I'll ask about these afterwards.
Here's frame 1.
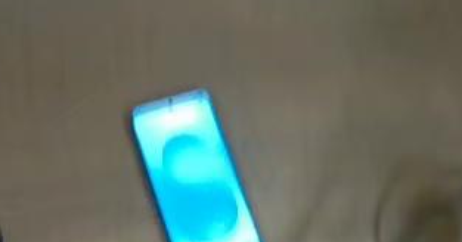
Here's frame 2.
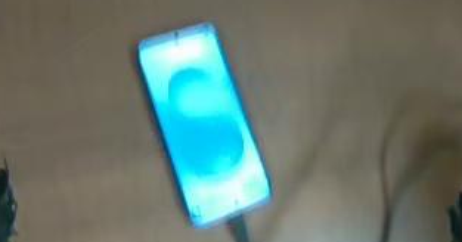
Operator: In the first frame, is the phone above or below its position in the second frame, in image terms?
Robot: below
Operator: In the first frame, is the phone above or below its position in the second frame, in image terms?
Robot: below
